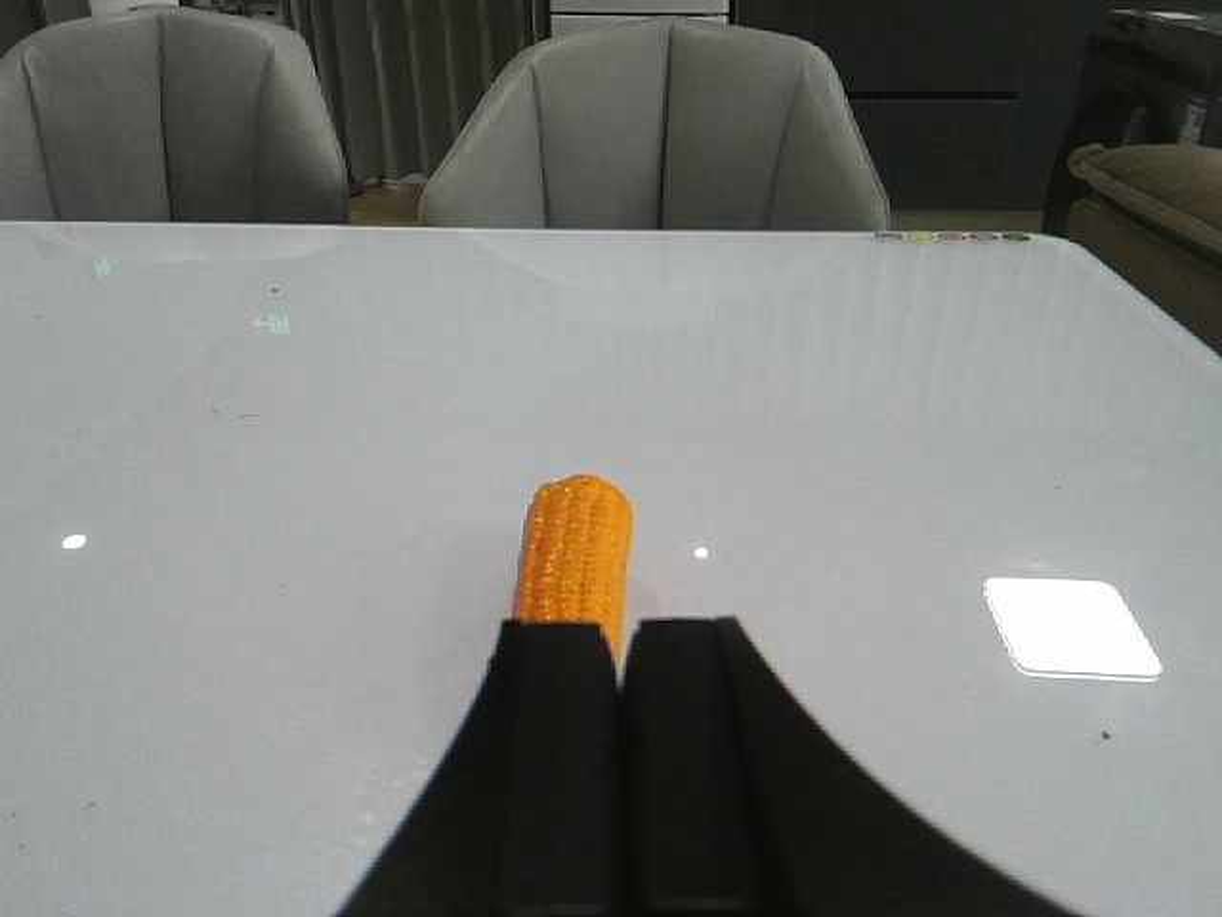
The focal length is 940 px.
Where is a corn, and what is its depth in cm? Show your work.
Pixel: (573, 553)
Edge pixels: (522, 557), (627, 572)
Size in pixels = sqrt((627 - 522)^2 + (572 - 557)^2) = 106 px
Real size: about 4.2 cm
Distance = focal length * real size / size in pixels = 940 * 4.2 / 106 = 37.2 cm
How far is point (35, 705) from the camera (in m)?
0.35
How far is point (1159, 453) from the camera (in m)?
0.51
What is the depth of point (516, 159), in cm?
100.9
